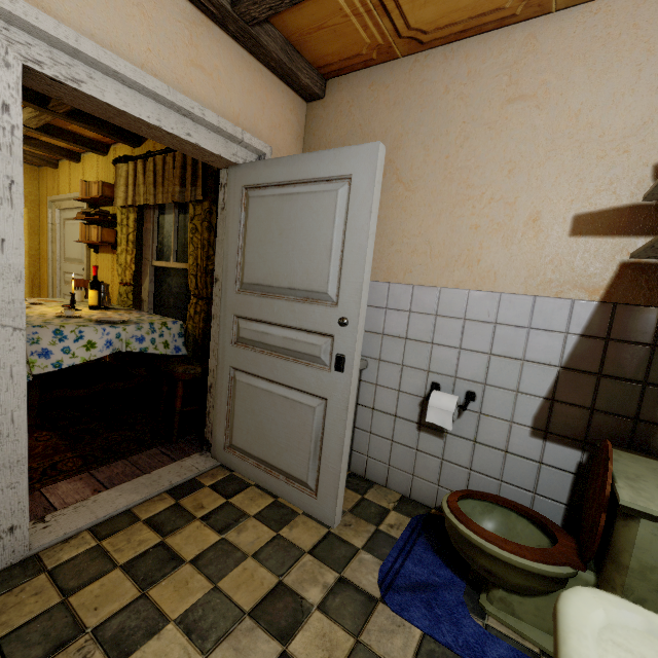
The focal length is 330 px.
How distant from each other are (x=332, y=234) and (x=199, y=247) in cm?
193

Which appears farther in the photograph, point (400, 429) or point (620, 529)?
point (400, 429)

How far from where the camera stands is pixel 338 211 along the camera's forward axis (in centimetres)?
177

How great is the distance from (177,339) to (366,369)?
202cm

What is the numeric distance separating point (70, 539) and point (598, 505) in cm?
241

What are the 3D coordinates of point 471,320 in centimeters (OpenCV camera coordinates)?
(87, -5, 201)

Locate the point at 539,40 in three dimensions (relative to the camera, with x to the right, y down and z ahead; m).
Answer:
(1.12, -1.54, 1.76)

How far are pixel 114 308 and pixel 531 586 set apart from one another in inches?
168

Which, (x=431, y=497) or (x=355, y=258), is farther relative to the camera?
(x=431, y=497)

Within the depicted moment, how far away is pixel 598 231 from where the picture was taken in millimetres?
1662

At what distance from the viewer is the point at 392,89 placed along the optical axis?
221 cm

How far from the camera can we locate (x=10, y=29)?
4.02 feet

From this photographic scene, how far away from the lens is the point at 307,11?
1876mm

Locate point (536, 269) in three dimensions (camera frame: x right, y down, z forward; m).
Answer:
(1.14, -0.33, 1.82)

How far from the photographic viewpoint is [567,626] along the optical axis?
0.48 metres

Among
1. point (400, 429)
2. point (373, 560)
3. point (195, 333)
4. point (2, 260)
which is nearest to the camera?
point (2, 260)

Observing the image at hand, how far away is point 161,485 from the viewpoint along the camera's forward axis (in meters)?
2.10

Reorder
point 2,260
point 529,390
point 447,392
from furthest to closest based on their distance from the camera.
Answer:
point 447,392 → point 529,390 → point 2,260

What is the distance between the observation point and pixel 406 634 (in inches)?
54.0

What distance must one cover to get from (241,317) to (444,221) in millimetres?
1462

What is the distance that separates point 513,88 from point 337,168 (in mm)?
1096

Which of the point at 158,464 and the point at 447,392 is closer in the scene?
the point at 447,392

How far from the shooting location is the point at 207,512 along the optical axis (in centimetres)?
195
